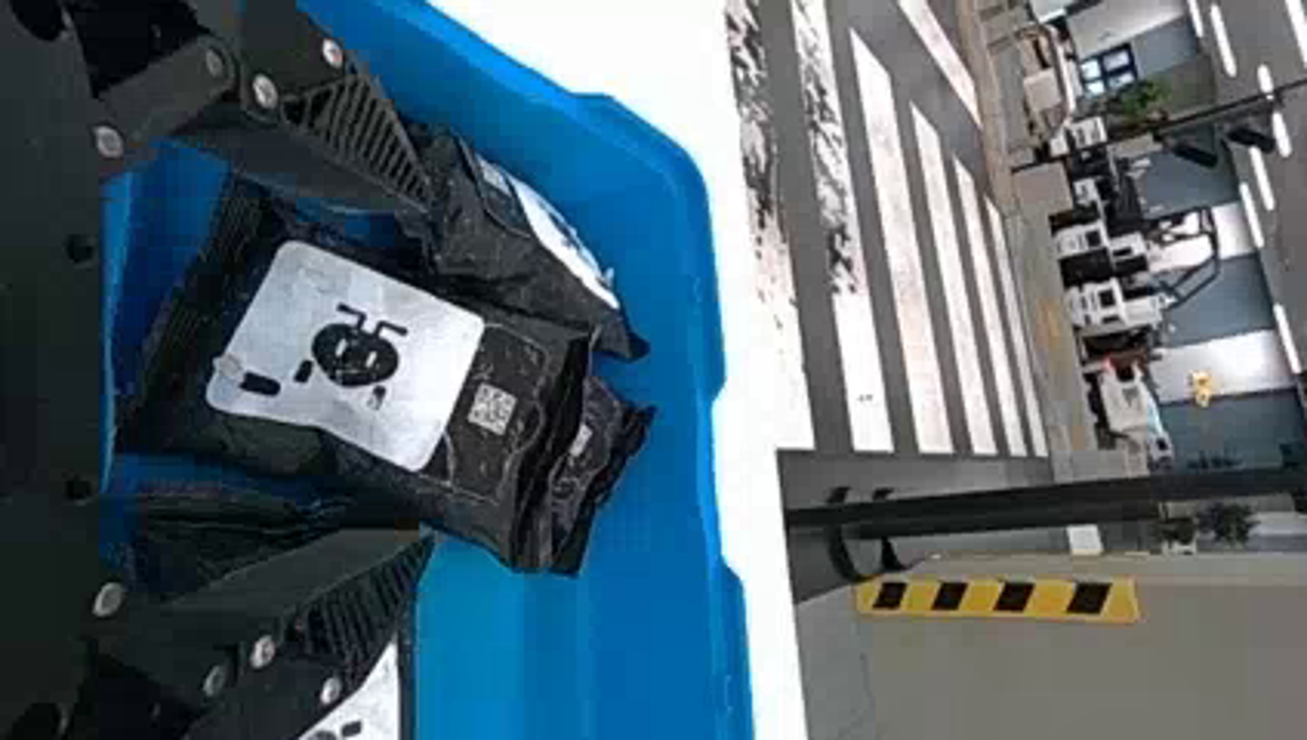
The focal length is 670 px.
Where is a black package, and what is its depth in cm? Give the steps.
Location: (328, 377)
Opposite edges: (164, 308), (570, 434)
Span in the image = √((570 − 164)² + (434 − 308)²) = 425 px
Actual span ≈ 12.2 cm
Distance from the camera = focal length × actual span / span in the image = 670 × 12.2 / 425 = 19.2 cm
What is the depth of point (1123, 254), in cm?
706.7
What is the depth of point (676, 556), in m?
0.285
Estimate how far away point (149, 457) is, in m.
0.185
